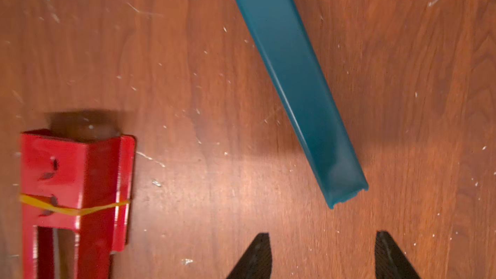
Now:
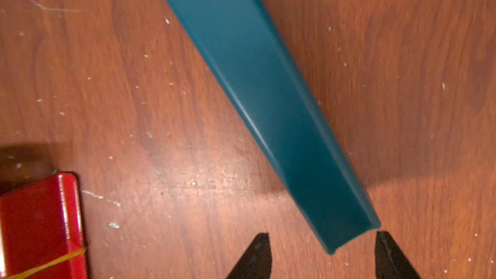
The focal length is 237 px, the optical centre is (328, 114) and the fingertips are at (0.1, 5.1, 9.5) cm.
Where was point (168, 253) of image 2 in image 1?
[196, 211]
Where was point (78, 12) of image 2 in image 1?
[162, 16]
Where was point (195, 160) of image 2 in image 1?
[230, 135]
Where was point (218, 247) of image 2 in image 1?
[236, 210]
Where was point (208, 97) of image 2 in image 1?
[246, 87]
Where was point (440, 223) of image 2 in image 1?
[411, 202]
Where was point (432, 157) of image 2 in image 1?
[406, 147]
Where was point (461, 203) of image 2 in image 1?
[427, 187]
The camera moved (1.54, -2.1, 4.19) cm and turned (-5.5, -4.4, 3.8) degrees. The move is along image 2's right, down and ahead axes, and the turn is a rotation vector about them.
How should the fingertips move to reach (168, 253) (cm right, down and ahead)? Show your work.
Same point in image 1: (196, 211)
Lens distortion: small
With the camera's turn undone = (196, 211) rotated by (5.5, 4.4, -3.8) degrees = (228, 190)
Parallax in y = 190 - 253 = -63 px
Pixels from centre = 190 - 114 = 76 px
Depth = (focal length × move down - pixels from centre × move ahead) / parallax = (237 × (-2.1) - 76 × 4.19) / (-63) = (-497.7 - 318.44) / (-63) = -816.14 / (-63) = 13.0 cm
Right of the camera ≈ -8.8 cm
Down from the camera ≈ 7.1 cm
Offset = (right, down, depth) - fingertips = (-8.8, 7.1, 13.0) - (0.1, 5.1, 9.5) = (-8.9, 2.0, 3.5) cm
Between the fingers? no
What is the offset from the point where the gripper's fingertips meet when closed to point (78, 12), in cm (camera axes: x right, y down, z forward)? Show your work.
Same point in image 1: (162, 16)
Lens distortion: small
With the camera's turn undone = (162, 16) rotated by (5.5, 4.4, -3.8) degrees = (175, 5)
Parallax in x = 175 - 78 = 97 px
Pixels from centre = 175 - 328 = -153 px
Depth = (focal length × move right - pixels from centre × move ahead) / parallax = (237 × 1.54 - (-153) × 4.19) / 97 = (364.98 - (-641.07)) / 97 = 1006.05 / 97 = 10.4 cm
Right of the camera ≈ -11.0 cm
Down from the camera ≈ -4.2 cm
Offset = (right, down, depth) - fingertips = (-11.0, -4.2, 10.4) - (0.1, 5.1, 9.5) = (-11.1, -9.3, 0.9) cm
Between the fingers? no
